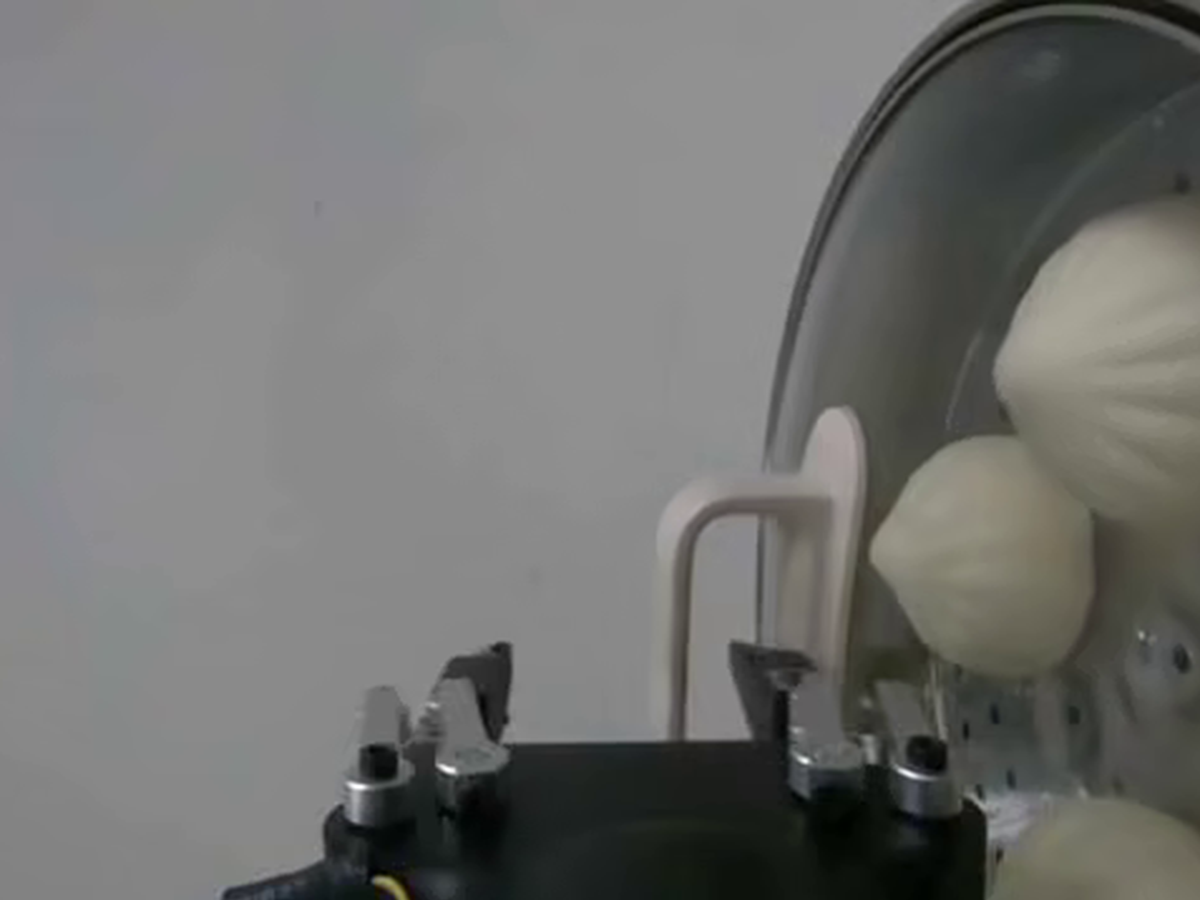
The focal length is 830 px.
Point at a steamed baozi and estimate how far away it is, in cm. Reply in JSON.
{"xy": [982, 544], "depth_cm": 24.9}
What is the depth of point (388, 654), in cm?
54.3
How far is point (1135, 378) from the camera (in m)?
0.177
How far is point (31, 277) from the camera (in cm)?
49.3
